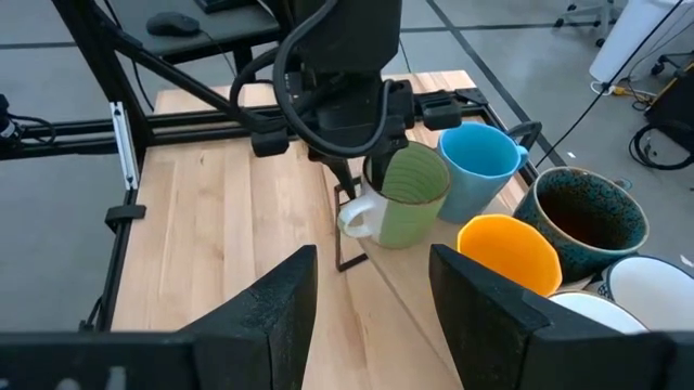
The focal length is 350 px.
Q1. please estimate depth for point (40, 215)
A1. 157.6 centimeters.

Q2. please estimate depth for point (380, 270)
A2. 40.2 centimeters.

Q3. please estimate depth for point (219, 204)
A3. 62.2 centimeters.

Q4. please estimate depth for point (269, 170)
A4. 67.9 centimeters.

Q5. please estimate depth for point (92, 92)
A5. 216.6 centimeters.

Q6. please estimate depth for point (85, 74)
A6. 228.6 centimeters.

